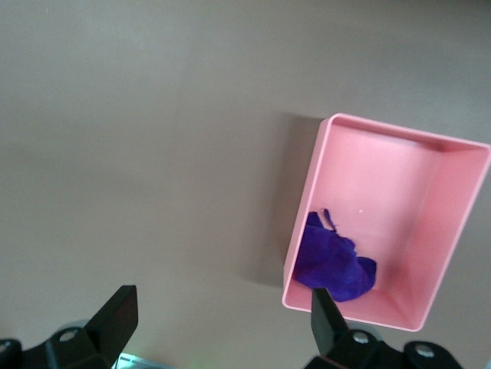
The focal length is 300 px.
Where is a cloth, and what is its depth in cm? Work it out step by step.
Location: (333, 265)
Endpoints: (303, 284), (351, 240)
Apparent span = √((351 − 303)² + (284 − 240)²) = 65 px
Physical span ≈ 12.0 cm
Distance from the camera = focal length × physical span ÷ apparent span = 300 × 12.0 ÷ 65 = 55.4 cm
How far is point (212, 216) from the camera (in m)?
0.566
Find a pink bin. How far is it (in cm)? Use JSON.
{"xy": [453, 193], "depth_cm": 47.7}
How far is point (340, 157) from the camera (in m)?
0.528
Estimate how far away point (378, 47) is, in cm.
48.1
